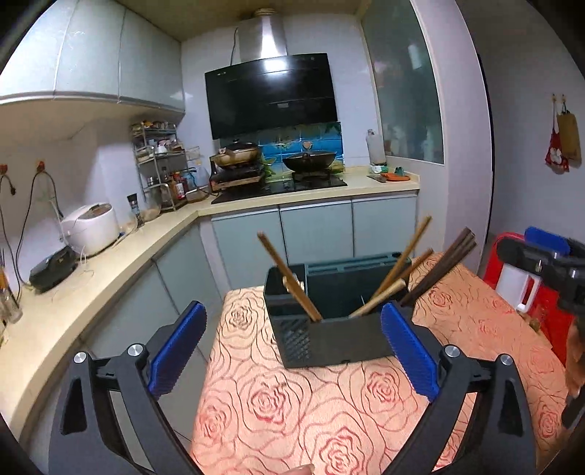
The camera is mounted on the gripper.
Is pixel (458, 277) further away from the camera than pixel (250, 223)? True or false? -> false
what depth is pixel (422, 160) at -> 38 in
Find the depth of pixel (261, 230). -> 45 in
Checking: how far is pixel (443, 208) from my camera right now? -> 33 in
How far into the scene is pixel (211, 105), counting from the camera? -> 49 in
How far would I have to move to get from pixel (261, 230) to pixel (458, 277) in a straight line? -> 36 in
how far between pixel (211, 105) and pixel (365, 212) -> 47 in
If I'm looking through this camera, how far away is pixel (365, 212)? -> 44 in
